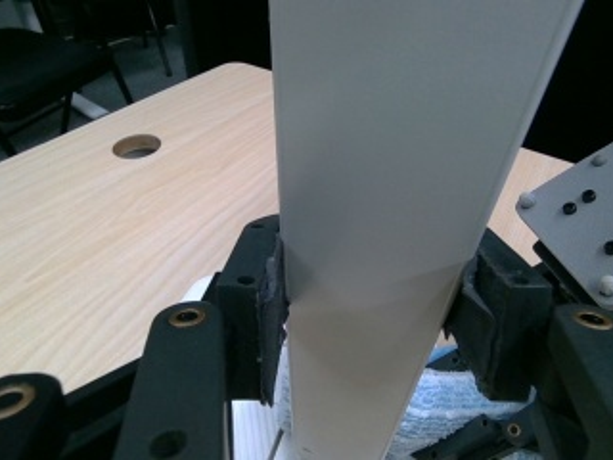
> Tell me how far into the scene the thin post at (382, 240) sits, measured from the camera. In mm, please. Roughly is fine.
83 mm
> When you look at this picture and think about how far things are from the camera, which would you say is nearer, the cloth at (443, 407) or pixel (263, 125)?
The cloth at (443, 407)
> What's the distance from my viewpoint to pixel (263, 303), in mm? Roughly is fine.
78 mm
> Could you work out the distance between pixel (454, 114) and the thin post at (382, 240), in mm? Roughly is fine.
29 mm
> What is the distance between the camera and pixel (249, 77), in mm? Roughly is fine.
592 mm
> Distance of pixel (416, 71) from camera < 30 mm? Reply YES or NO.
NO
